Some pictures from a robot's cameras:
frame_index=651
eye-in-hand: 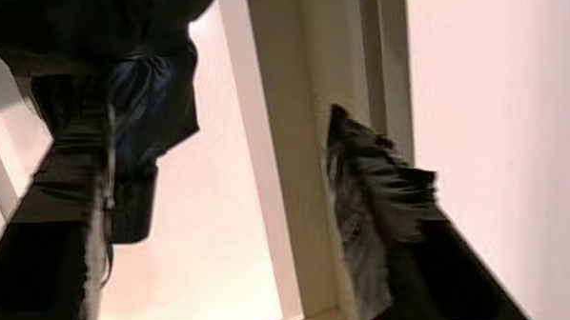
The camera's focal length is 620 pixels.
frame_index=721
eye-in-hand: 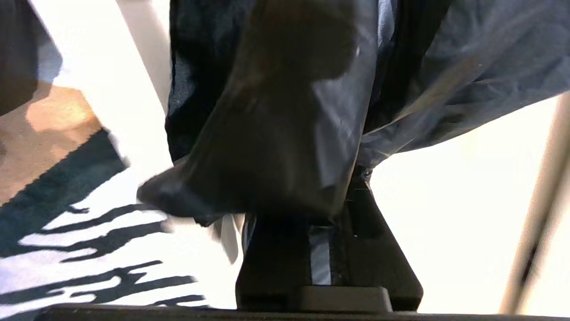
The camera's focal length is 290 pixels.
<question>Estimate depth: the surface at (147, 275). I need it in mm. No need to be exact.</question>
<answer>746</answer>
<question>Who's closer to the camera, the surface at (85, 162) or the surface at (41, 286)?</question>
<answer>surface at (85, 162)</answer>
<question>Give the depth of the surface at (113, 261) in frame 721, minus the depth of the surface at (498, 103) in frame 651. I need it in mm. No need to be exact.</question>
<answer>462</answer>
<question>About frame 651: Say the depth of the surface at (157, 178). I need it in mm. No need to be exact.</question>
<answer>353</answer>
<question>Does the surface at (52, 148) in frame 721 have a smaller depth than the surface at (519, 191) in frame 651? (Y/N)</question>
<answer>N</answer>
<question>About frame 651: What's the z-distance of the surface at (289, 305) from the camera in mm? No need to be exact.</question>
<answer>446</answer>
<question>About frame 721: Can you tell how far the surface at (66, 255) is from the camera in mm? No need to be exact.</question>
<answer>698</answer>
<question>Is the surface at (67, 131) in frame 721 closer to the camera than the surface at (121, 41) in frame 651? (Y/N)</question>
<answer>N</answer>
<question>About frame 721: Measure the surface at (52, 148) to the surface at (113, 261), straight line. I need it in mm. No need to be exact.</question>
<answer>320</answer>
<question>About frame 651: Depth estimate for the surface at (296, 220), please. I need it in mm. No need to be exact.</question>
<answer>415</answer>
